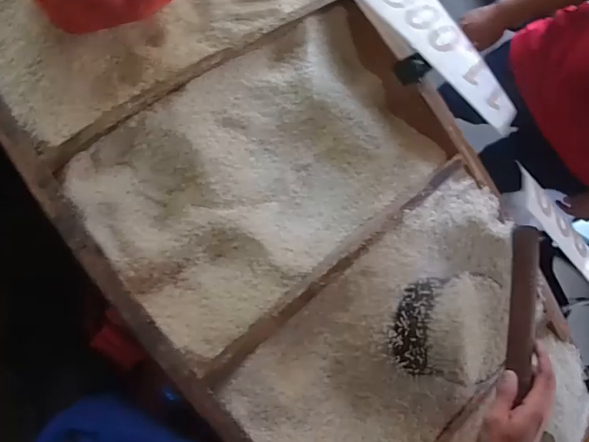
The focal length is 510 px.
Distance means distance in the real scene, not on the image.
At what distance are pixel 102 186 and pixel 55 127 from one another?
8.7 cm

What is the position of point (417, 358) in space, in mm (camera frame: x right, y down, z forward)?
(147, 161, 581)

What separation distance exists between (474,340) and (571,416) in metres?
0.312

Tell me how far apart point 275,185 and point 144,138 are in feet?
0.631

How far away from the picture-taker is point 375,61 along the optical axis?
2.443ft

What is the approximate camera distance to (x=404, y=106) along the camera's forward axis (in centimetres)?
74.6

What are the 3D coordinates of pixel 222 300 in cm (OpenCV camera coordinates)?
(-8.7, 9.5, 60.7)

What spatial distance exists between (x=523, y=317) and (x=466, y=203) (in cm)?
24.9

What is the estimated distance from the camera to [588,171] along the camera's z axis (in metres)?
0.955

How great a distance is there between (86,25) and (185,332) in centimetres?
36.7

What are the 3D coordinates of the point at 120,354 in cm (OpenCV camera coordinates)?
(-23.8, 17.9, 65.6)

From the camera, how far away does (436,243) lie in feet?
2.254

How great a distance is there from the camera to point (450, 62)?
1.686 feet

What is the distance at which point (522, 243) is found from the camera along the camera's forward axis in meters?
0.499

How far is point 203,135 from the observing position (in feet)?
1.990

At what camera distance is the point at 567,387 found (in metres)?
0.712

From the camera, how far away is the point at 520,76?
92.9 cm

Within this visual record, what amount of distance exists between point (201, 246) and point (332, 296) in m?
0.170
